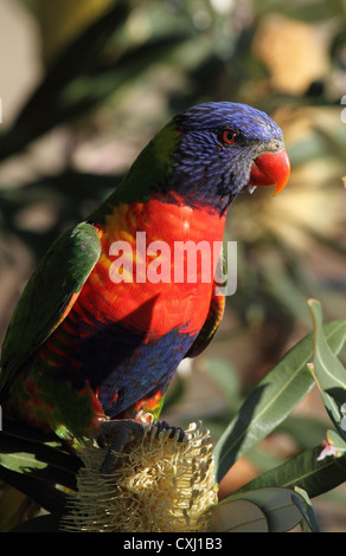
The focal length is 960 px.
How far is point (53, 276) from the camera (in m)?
0.544
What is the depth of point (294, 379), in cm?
51.2
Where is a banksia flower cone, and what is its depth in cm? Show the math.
Pixel: (147, 486)
Edge pixels: (66, 509), (213, 467)
Span in the image = sqrt((213 - 66)^2 + (509 - 467)^2) = 153 px
Real span: about 7.5 cm
Distance from the camera = focal length * real span / span in the image = 960 * 7.5 / 153 = 47.1 cm
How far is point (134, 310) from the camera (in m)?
0.531
